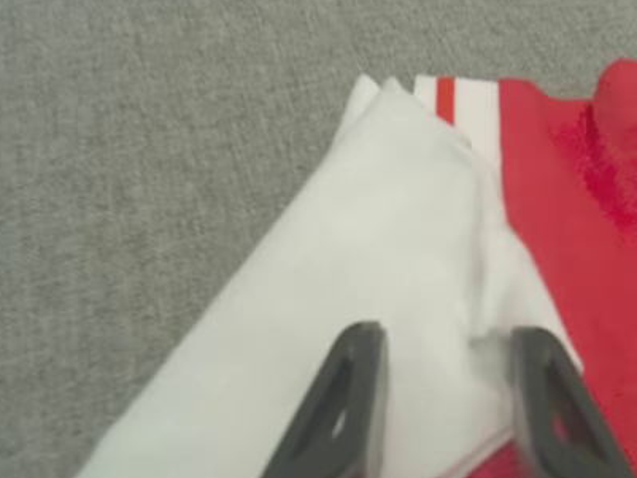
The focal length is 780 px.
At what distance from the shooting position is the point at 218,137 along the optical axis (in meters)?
0.156

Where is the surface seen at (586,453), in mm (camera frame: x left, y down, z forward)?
(-27, 22, 76)

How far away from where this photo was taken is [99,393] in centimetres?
12.5

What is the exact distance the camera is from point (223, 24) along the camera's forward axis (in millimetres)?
176

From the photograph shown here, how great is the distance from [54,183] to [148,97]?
2.6 cm

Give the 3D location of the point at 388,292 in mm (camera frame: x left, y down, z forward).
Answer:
(-10, 8, 109)

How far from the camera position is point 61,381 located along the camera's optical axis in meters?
0.126

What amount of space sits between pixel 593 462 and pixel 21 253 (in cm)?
10.4

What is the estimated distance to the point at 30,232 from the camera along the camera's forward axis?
0.144 metres

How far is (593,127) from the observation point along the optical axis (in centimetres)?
13.7

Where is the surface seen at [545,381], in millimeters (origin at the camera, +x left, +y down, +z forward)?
(-26, 16, 86)

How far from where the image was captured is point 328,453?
3.05 inches

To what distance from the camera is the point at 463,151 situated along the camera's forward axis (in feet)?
0.407

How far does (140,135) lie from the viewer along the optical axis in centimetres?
15.7
